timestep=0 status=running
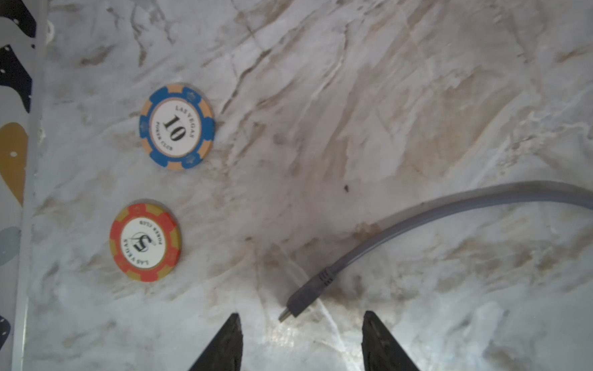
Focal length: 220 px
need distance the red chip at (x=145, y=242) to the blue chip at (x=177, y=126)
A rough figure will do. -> 61 millimeters
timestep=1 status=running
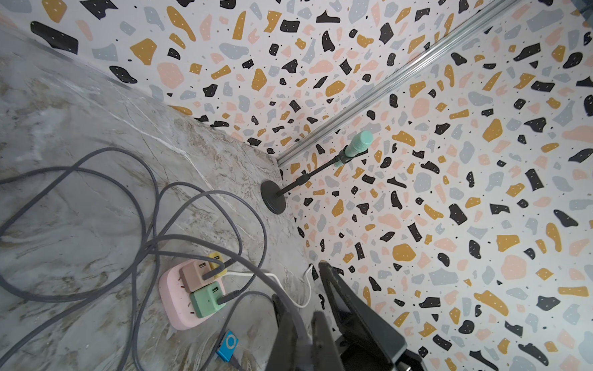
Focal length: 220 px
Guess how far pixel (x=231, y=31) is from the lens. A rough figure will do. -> 501 millimeters
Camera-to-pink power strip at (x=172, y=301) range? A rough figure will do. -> 341 millimeters
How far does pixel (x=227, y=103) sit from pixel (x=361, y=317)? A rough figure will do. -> 626 millimeters
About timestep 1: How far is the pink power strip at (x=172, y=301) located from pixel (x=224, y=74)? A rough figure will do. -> 483 millimeters
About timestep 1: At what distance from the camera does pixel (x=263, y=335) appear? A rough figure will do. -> 485 millimeters
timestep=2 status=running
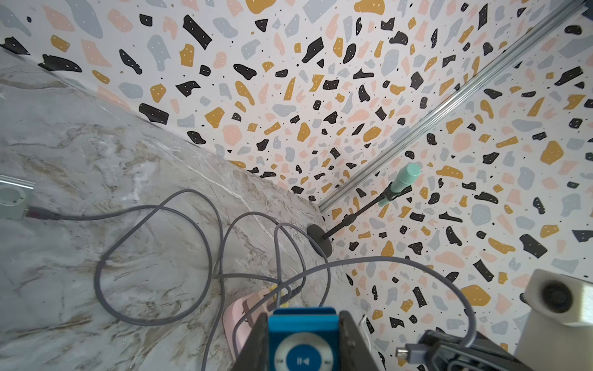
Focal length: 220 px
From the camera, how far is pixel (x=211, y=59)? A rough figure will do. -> 486 millimeters
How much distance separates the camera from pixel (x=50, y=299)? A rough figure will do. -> 234 millimeters
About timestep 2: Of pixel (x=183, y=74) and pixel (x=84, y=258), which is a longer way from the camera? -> pixel (x=183, y=74)
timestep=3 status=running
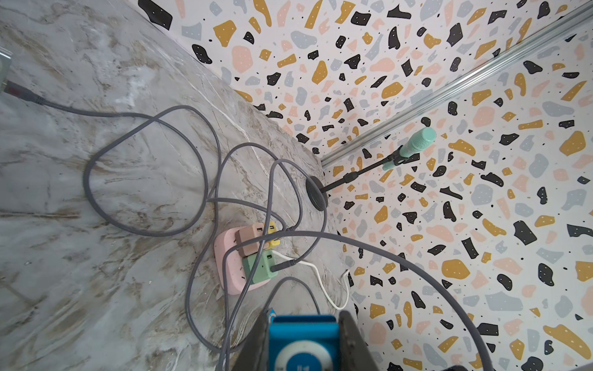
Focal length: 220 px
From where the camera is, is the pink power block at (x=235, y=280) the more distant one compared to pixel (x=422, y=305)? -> no
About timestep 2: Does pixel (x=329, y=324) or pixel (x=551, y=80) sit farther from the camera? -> pixel (x=551, y=80)
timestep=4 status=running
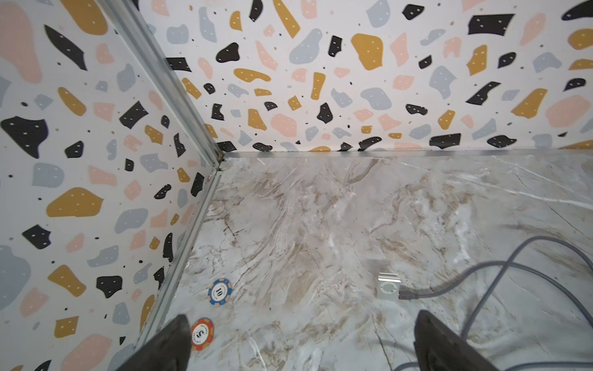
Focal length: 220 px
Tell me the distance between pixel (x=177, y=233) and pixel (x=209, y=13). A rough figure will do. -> 389 millimeters
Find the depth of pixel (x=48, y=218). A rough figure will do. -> 290 millimeters
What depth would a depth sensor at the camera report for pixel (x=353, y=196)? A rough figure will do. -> 428 millimeters
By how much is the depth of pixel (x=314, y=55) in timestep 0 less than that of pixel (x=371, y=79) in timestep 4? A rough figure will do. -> 286 millimeters
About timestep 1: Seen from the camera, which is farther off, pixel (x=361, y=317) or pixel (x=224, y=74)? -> pixel (x=224, y=74)
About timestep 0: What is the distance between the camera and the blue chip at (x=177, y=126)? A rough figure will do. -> 121 millimeters
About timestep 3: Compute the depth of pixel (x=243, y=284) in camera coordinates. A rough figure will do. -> 339 millimeters
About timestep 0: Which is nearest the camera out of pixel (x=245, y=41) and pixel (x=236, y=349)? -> pixel (x=236, y=349)
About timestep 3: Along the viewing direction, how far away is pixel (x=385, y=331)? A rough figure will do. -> 655 millimeters
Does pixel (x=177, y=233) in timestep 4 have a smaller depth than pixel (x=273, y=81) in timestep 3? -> yes
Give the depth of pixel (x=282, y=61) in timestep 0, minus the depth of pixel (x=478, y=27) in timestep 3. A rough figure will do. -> -488 millimeters
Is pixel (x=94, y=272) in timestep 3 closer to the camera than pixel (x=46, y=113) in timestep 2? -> yes
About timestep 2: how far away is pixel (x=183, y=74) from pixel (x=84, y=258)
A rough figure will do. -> 368 millimeters
